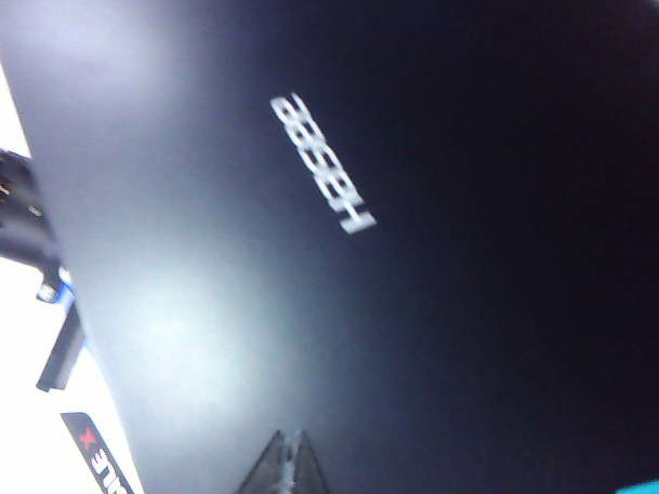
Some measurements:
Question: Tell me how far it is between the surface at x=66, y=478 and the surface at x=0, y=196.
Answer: Approximately 28 cm.

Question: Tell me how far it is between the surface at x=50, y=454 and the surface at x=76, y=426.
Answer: approx 3 cm

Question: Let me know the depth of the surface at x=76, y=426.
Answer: It's roughly 44 cm from the lens.

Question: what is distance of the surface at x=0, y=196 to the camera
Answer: The surface at x=0, y=196 sits about 24 cm away.

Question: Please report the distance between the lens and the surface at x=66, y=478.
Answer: 41 cm from the camera.

